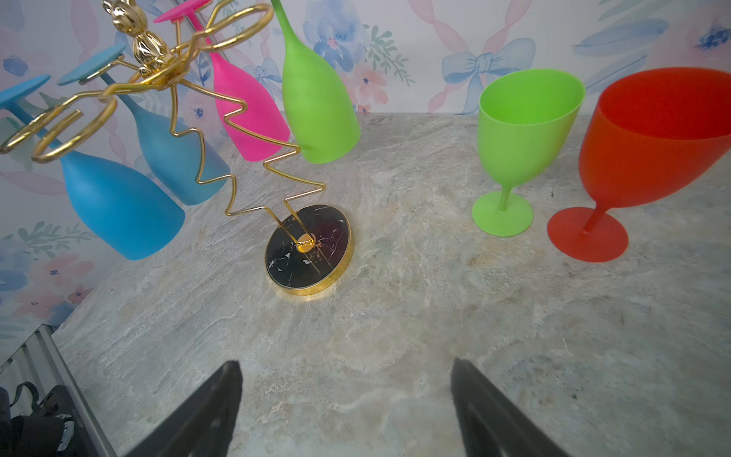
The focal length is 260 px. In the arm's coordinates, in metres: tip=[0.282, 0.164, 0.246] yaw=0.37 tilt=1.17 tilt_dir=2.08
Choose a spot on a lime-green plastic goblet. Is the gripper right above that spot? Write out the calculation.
Lime-green plastic goblet: pixel (531, 102)
Where the gripper would land: (409, 422)
Offset right in the image ≈ 0.183 m
Offset up in the image ≈ 0.245 m
Image right, in the arm's axes = (cos(yaw), sin(yaw)) = (cos(0.37), sin(0.37)) = (0.932, 0.362)
Image up, in the arm's axes = (-sin(yaw), cos(yaw)) = (-0.362, 0.932)
Move = offset right · image right + offset up · image up = 0.183 · (0.932, 0.362) + 0.245 · (-0.362, 0.932) = (0.082, 0.295) m
Goal = tip + move = (0.282, 0.164) + (0.082, 0.295) = (0.364, 0.459) m
Distance to move = √(0.082² + 0.295²) = 0.306 m
Lined up (within 0.02 m)? 0.306 ≥ 0.02, so no
